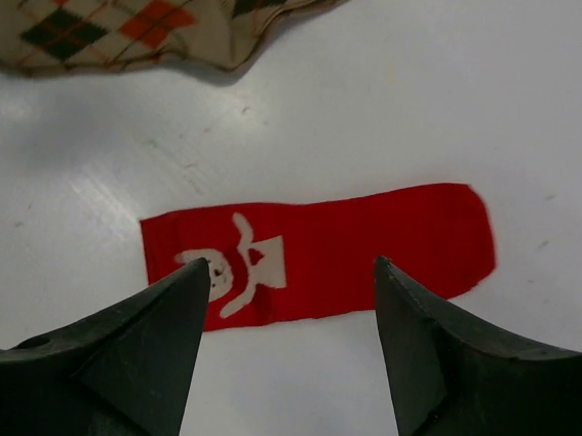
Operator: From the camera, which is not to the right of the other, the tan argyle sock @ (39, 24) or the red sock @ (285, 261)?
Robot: The tan argyle sock
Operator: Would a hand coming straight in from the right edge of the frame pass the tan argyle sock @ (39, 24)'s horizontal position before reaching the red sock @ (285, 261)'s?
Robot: No
